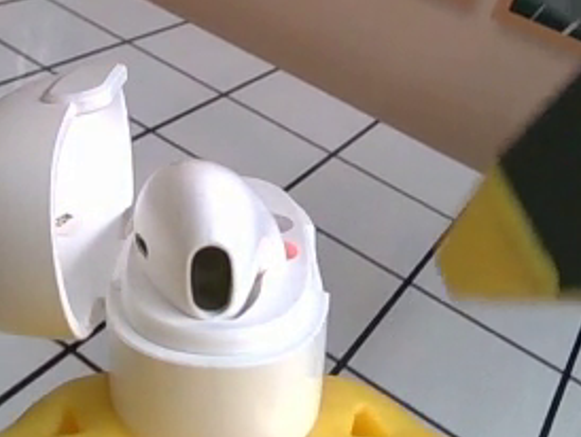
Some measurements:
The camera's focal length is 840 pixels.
the surface at (452, 134) further from lens than the open charging case located at (213, 325)
True or false?
Answer:
true
From the camera, how far is the surface at (410, 317)?
Answer:
~50.1 cm
From the camera's point of view, is the surface at (429, 153) or the surface at (372, 293) farther away?
Answer:
the surface at (429, 153)
How far is the surface at (348, 77) from where the picture was taken?
Answer:
~77.7 cm
